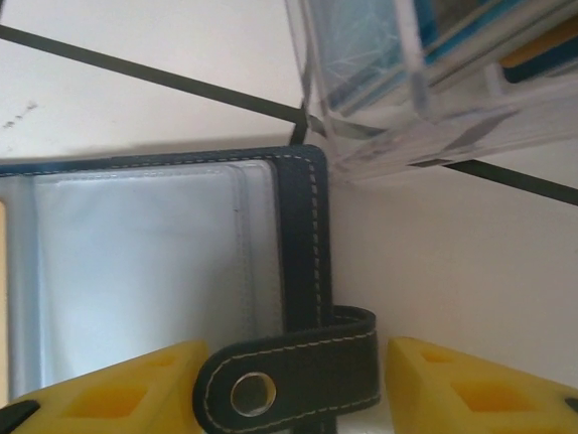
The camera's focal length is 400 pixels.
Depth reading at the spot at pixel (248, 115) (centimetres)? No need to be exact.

11 cm

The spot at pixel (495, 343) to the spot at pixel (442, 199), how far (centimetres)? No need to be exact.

4 cm

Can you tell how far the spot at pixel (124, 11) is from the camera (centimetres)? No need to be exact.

11 cm

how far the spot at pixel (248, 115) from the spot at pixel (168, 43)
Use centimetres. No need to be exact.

3 cm

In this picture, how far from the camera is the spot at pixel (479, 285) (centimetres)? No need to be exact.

10 cm

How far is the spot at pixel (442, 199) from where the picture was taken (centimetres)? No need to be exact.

10 cm

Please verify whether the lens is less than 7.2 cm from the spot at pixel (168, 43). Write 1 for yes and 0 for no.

0

